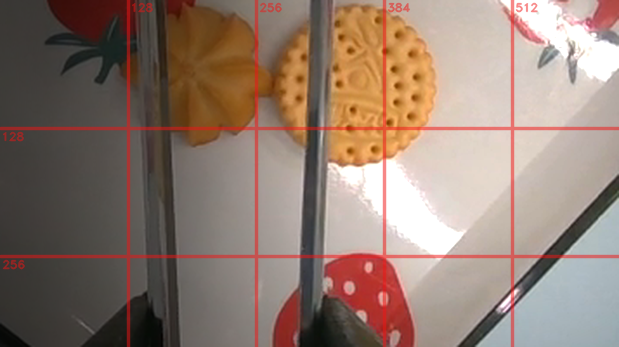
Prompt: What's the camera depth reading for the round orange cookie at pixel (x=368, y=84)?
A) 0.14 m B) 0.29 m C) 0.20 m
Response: C

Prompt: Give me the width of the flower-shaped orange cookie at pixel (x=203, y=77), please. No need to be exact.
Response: 0.03 m

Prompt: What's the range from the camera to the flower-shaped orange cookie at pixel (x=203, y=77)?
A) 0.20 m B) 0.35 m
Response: A

